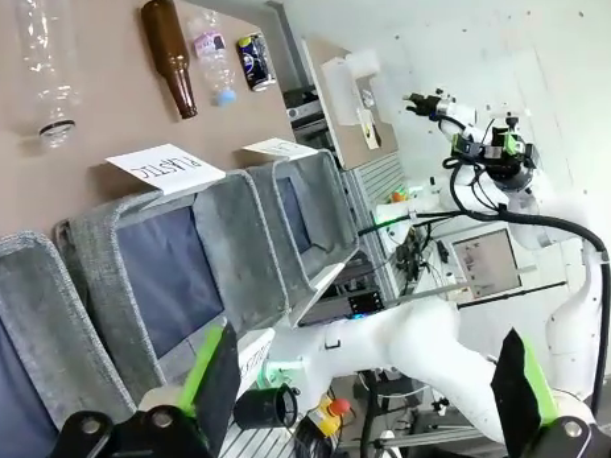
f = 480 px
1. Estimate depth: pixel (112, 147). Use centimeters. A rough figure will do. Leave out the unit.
62
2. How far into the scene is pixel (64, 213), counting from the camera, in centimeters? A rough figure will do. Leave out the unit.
51
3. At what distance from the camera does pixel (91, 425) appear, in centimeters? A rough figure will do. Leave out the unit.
10
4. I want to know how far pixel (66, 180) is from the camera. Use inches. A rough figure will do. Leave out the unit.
21
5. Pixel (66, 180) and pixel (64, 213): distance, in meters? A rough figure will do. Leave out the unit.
0.05
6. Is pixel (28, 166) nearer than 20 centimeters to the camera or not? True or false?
False
